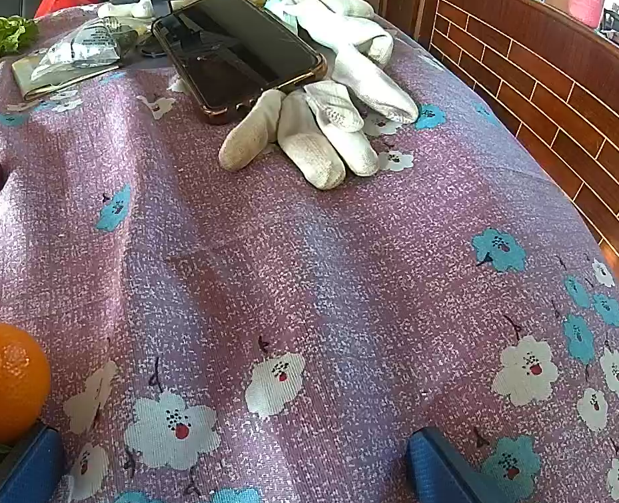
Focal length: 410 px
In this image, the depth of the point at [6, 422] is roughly 7.4 cm.
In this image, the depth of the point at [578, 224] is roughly 19.7 cm.
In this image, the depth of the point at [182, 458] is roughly 9.4 cm.
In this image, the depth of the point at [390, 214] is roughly 17.2 cm.
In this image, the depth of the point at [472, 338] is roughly 12.9 cm.
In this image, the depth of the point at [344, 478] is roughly 9.3 cm.
